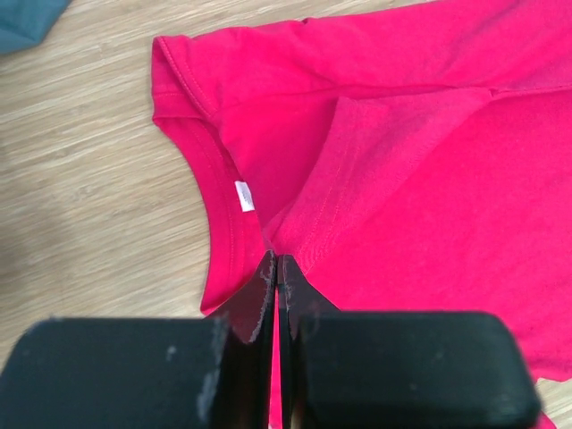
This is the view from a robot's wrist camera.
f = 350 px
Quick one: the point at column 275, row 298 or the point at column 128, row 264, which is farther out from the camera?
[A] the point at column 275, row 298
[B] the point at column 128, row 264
B
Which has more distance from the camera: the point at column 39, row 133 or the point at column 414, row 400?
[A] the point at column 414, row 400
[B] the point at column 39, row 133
B
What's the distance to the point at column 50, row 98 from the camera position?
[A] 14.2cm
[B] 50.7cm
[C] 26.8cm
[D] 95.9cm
C
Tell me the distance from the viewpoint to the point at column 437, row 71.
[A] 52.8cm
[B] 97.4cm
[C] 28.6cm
C
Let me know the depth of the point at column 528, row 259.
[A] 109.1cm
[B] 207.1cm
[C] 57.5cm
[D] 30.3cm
D
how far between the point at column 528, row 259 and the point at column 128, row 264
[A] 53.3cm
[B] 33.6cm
B
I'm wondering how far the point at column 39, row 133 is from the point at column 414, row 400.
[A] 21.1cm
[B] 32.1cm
B
